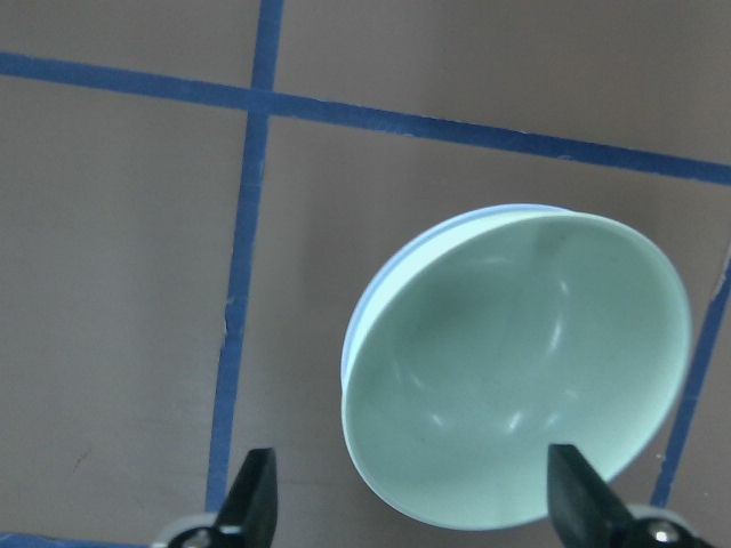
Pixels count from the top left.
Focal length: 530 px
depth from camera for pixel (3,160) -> 23.7 cm.
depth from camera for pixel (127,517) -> 27.7 cm.
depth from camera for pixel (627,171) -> 25.4 cm.
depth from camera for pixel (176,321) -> 25.6 cm.
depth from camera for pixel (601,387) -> 23.9 cm.
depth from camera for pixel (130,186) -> 24.2 cm.
